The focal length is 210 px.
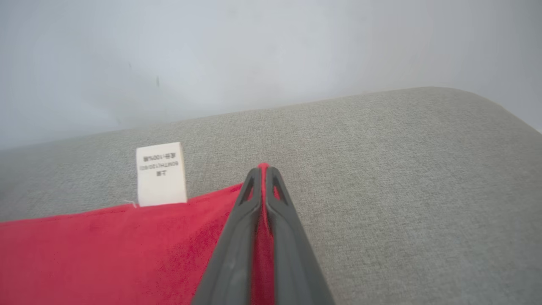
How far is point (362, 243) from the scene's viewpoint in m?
0.126

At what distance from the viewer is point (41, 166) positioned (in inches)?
9.28

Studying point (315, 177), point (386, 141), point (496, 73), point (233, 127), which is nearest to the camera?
point (315, 177)

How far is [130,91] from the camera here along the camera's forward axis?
0.368m

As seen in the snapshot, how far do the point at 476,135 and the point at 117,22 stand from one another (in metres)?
0.474

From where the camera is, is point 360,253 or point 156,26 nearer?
point 360,253

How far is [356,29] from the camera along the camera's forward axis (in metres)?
0.319

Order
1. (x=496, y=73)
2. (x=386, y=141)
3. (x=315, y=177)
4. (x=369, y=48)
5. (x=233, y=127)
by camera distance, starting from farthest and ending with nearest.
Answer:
(x=496, y=73) → (x=369, y=48) → (x=233, y=127) → (x=386, y=141) → (x=315, y=177)

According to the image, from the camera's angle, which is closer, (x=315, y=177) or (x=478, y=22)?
(x=315, y=177)

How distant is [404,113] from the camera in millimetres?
221

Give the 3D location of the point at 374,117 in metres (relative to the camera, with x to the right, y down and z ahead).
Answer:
(0.112, -0.055, 0.222)

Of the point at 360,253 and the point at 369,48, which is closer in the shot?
the point at 360,253

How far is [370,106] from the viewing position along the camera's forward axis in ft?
0.791

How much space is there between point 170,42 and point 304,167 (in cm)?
30.6

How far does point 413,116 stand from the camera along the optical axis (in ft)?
0.707

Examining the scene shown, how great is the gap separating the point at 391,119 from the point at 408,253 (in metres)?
0.146

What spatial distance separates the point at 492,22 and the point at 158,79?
1.883 feet

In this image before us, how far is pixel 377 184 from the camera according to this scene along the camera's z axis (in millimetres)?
156

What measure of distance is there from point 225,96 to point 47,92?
327 mm

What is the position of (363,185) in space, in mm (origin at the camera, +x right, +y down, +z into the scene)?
(71, 14, 156)

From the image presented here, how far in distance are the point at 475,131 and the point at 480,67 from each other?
1.002 ft

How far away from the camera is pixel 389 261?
0.386 ft

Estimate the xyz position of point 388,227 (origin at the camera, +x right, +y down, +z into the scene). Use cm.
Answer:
(7.6, 3.9, 13.1)
